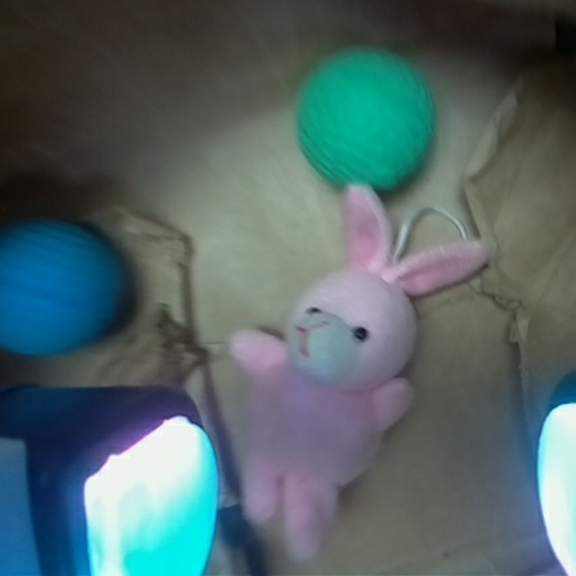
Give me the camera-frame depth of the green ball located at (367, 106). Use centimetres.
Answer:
11.2 cm.
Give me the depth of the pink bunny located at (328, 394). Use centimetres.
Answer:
12.0 cm.
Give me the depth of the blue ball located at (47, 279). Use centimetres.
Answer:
11.2 cm.
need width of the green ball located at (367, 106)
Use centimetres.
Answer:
3.7 cm.
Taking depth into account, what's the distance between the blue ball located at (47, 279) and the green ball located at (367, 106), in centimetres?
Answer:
9.5 cm.
